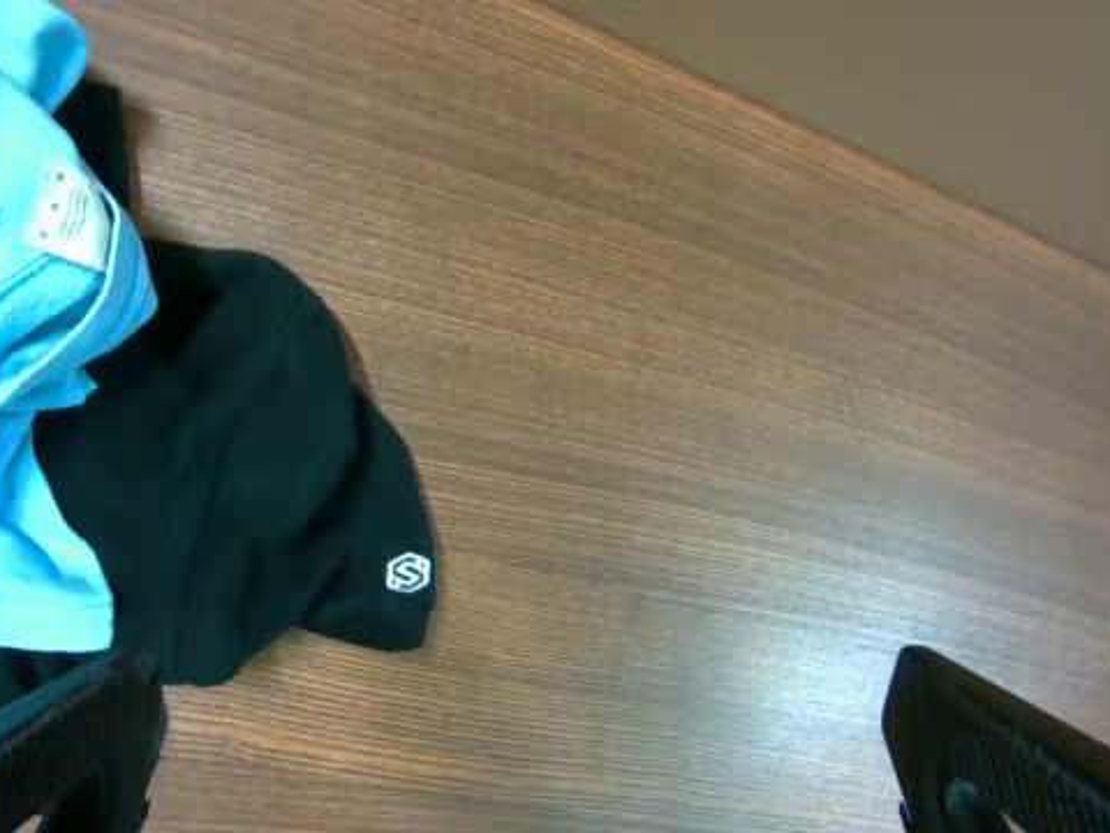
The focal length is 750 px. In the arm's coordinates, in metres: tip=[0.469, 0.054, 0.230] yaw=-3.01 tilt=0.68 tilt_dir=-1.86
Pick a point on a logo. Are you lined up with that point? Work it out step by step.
Logo: pixel (408, 568)
Where the gripper would land if lowered straight down: (355, 579)
Gap right in the picture ≈ 0.021 m
Gap up in the picture ≈ 0.005 m
Picture right, in the arm's axes = (cos(yaw), sin(yaw)) = (cos(-3.01), sin(-3.01)) = (-0.991, -0.131)
Picture up, in the arm's axes = (-sin(yaw), cos(yaw)) = (0.131, -0.991)
Move = gap right × picture right + gap up × picture up = 0.021 × (-0.991, -0.131) + 0.005 × (0.131, -0.991) = (-0.020, -0.008) m
Goal = tip + move = (0.469, 0.054) + (-0.020, -0.008) = (0.449, 0.046) m
Length of the move = √((-0.020)² + (-0.008)²) = 0.022 m
Lined up (within 0.02 m)? 0.022 ≥ 0.02, so no
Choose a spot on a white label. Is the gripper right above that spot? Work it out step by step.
White label: pixel (70, 227)
Where the gripper would land if lowered straight down: (355, 579)
Gap right in the picture ≈ -0.097 m
Gap up in the picture ≈ 0.109 m
Picture right, in the arm's axes = (cos(yaw), sin(yaw)) = (cos(-3.01), sin(-3.01)) = (-0.991, -0.131)
Picture up, in the arm's axes = (-sin(yaw), cos(yaw)) = (0.131, -0.991)
Move = gap right × picture right + gap up × picture up = -0.097 × (-0.991, -0.131) + 0.109 × (0.131, -0.991) = (0.110, -0.095) m
Goal = tip + move = (0.469, 0.054) + (0.110, -0.095) = (0.579, -0.041) m
Length of the move = √(0.110² + (-0.095)²) = 0.145 m
Lined up (within 0.02 m)? 0.145 ≥ 0.02, so no
